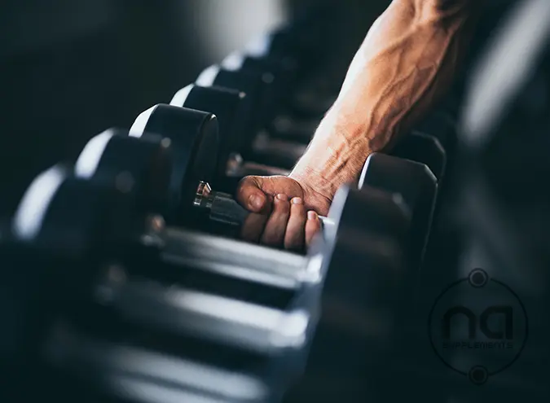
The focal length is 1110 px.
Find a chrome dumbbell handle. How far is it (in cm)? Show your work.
Location: (226, 206)
Endpoints: (195, 199), (328, 224)
Span in pixels = sqrt((328 - 195)^2 + (224 - 199)^2) = 135 px
Physical span: about 13.0 cm
Depth = focal length * physical span / span in pixels = 1110 * 13.0 / 135 = 106.9 cm
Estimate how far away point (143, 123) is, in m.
1.037
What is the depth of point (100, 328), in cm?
88.0
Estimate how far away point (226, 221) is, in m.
1.067
